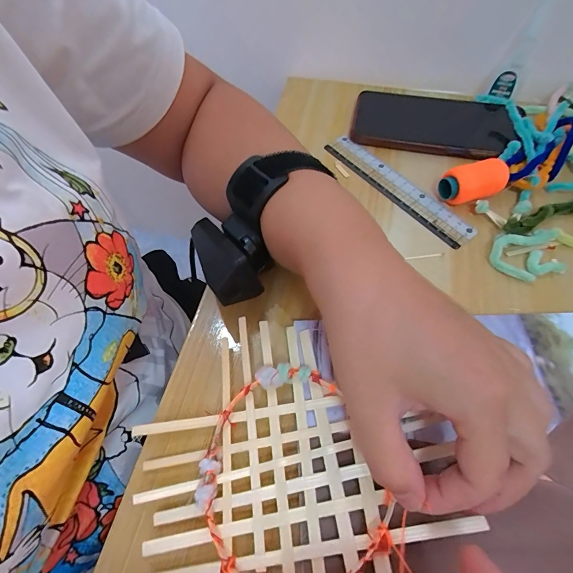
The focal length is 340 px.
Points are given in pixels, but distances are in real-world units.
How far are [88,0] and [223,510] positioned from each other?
0.280m

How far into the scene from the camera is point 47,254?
14.9 cm

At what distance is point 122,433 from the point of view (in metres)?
0.235

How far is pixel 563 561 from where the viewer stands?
16.7 cm

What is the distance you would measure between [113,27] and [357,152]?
0.713 ft

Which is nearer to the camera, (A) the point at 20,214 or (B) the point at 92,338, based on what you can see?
(A) the point at 20,214

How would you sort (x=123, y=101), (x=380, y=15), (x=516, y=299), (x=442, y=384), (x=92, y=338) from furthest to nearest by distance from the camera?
(x=380, y=15) > (x=516, y=299) > (x=123, y=101) > (x=92, y=338) > (x=442, y=384)

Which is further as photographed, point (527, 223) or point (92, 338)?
point (527, 223)

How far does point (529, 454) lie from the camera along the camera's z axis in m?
0.151

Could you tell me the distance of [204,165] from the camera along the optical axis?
0.242m

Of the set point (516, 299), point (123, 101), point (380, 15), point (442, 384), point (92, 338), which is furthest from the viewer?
point (380, 15)

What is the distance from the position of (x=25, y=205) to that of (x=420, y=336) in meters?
0.177

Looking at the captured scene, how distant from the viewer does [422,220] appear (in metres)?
0.286

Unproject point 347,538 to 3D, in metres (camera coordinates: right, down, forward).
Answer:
(0.030, 0.126, 0.169)

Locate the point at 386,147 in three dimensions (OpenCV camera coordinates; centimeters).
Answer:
(9.8, -13.6, 33.0)

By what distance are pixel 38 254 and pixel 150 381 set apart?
5.38 inches

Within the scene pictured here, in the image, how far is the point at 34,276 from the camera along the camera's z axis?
5.66 inches

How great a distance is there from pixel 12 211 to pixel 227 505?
6.88 inches

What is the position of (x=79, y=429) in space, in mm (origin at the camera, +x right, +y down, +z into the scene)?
(-103, 72, 169)

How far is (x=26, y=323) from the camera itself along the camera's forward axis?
145 mm

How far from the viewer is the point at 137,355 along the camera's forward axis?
0.853ft

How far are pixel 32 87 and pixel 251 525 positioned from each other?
0.241m

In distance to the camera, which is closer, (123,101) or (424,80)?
(123,101)
